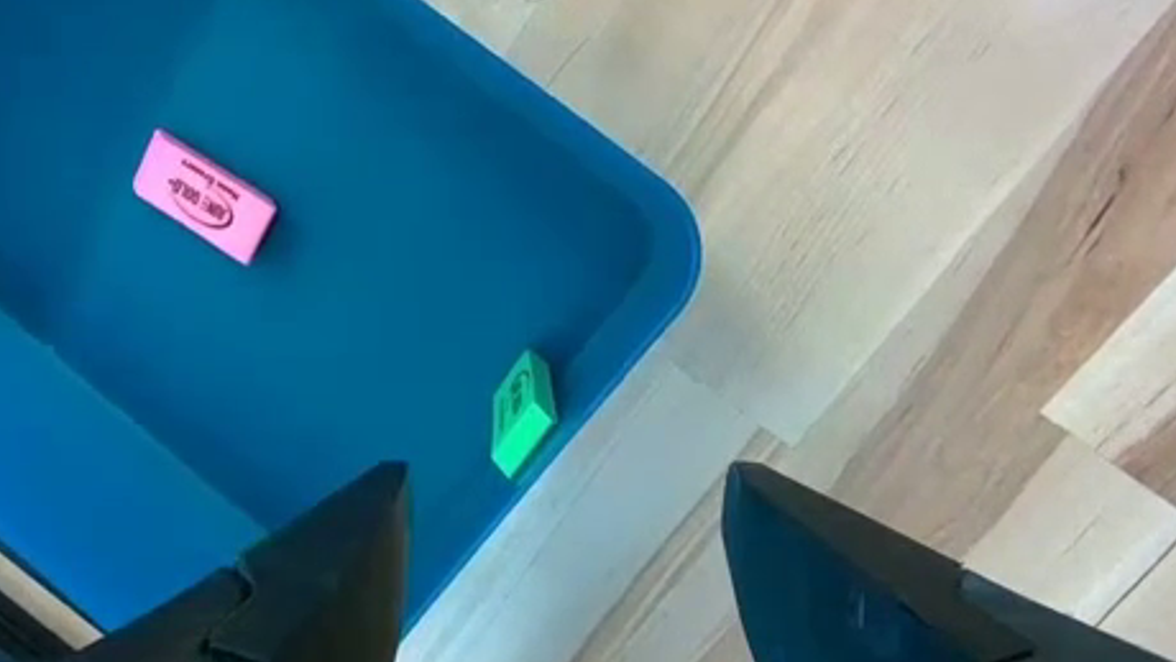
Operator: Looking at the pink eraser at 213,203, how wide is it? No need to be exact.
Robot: 2 cm
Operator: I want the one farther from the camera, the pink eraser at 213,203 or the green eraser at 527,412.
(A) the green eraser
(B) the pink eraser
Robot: (B)
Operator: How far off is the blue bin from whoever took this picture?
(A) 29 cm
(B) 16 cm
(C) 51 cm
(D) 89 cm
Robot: (A)
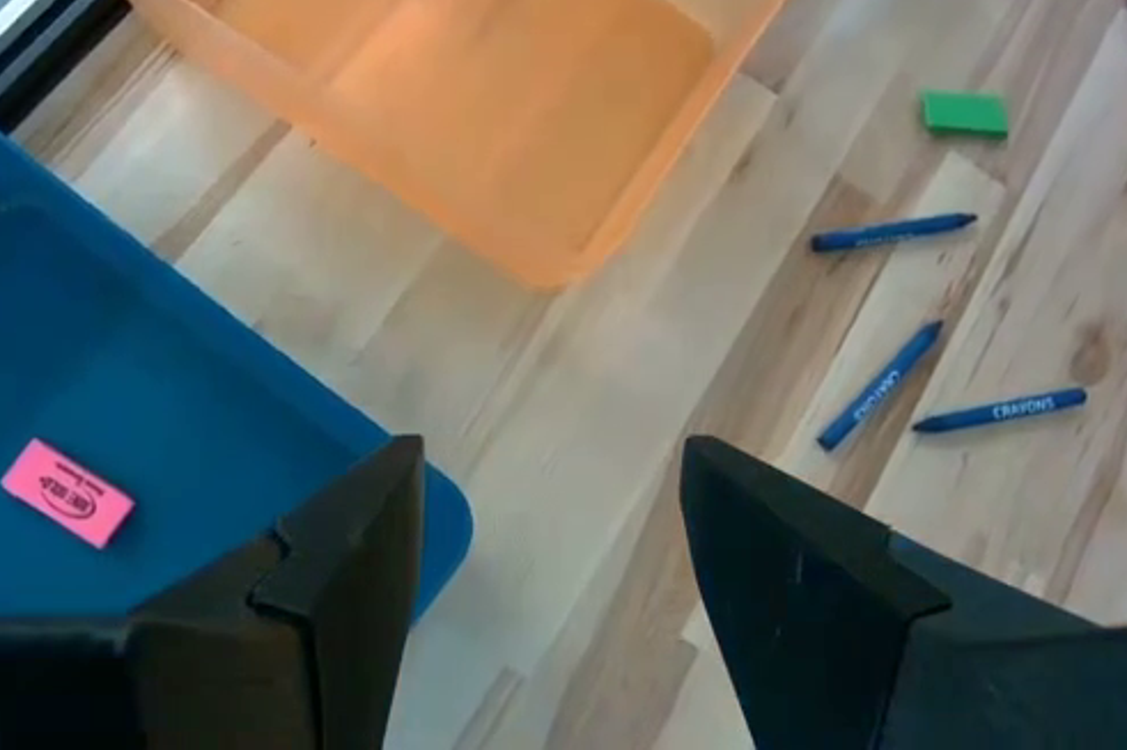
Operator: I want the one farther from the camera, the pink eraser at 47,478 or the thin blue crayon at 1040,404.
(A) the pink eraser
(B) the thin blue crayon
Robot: (B)
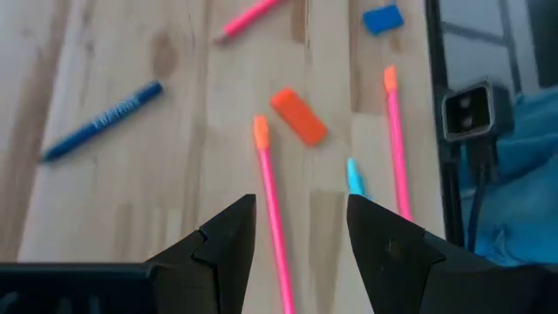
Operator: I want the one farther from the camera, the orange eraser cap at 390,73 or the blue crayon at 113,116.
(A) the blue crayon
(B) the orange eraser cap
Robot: (B)
